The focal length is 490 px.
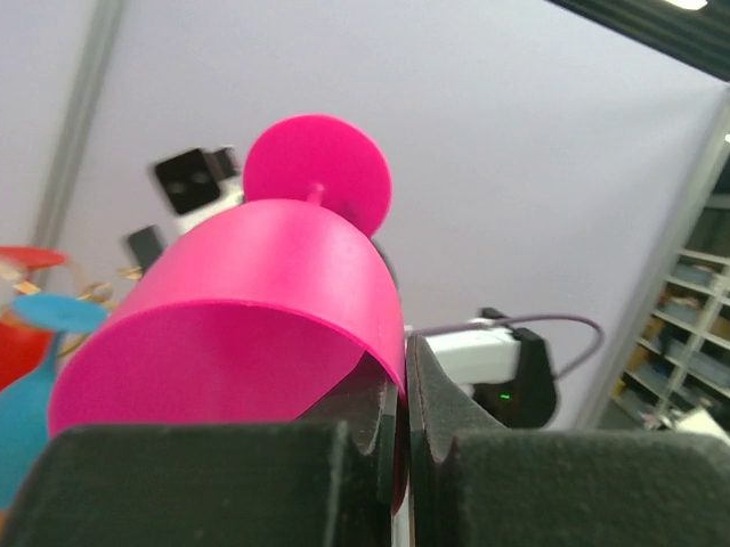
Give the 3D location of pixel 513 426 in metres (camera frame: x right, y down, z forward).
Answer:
(0.163, 0.167, 0.522)

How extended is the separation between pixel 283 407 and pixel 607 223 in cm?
82.2

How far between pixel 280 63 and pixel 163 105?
0.21 metres

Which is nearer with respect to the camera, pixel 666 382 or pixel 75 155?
pixel 75 155

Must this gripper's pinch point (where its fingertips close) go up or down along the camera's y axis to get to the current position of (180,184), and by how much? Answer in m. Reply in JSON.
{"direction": "up", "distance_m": 0.085}

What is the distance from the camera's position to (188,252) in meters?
0.12

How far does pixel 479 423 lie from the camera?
78mm

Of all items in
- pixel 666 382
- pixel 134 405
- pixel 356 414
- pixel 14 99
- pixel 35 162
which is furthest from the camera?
pixel 666 382

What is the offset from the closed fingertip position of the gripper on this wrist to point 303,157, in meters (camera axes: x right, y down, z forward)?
(-0.041, -0.077, 0.097)

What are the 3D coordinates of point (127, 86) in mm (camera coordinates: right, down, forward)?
(-388, -308, 837)

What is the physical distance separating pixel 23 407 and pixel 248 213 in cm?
40.0

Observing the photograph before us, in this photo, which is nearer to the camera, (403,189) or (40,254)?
(40,254)

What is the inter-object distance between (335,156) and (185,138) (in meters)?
0.69

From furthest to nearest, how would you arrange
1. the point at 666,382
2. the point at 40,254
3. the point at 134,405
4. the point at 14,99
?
the point at 666,382
the point at 14,99
the point at 40,254
the point at 134,405

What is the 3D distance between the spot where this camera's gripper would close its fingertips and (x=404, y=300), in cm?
73.0

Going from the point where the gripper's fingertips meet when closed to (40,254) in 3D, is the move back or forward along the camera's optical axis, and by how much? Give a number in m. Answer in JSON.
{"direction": "forward", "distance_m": 0.423}

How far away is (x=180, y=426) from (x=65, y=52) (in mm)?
960

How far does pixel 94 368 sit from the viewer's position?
0.406ft

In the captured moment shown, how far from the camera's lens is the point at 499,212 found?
0.84 meters

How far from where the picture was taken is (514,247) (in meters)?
0.85

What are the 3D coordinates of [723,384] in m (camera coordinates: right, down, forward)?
(3.102, 0.962, 3.973)

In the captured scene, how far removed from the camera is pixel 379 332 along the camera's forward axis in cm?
11.0

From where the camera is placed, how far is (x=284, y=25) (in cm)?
80.6

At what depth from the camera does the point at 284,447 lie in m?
0.03

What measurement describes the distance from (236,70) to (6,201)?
406 millimetres

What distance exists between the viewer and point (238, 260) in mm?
112

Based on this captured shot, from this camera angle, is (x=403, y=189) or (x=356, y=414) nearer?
(x=356, y=414)
